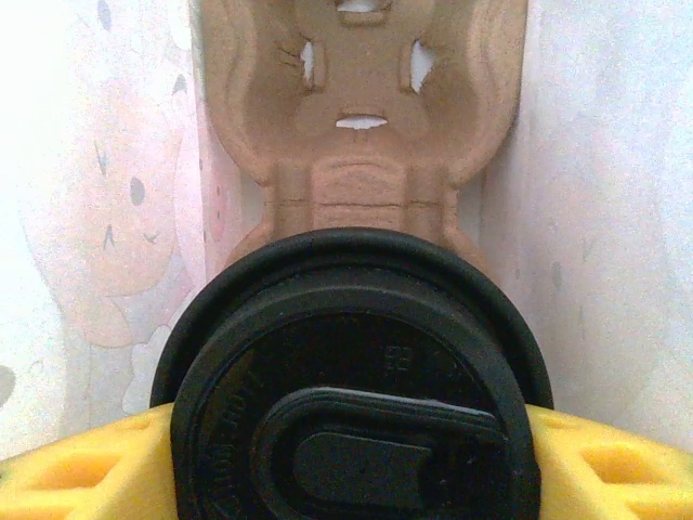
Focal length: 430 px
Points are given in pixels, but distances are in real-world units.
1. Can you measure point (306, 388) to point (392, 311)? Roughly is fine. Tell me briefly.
Around 22 mm.
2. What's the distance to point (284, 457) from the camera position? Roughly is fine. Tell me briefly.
About 82 mm.
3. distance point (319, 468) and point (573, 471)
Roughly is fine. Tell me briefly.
Close to 44 mm.
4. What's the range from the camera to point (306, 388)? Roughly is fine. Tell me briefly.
About 81 mm from the camera.
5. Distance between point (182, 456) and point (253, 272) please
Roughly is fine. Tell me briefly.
That's roughly 37 mm.
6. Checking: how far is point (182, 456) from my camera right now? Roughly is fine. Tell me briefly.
Its depth is about 79 mm.
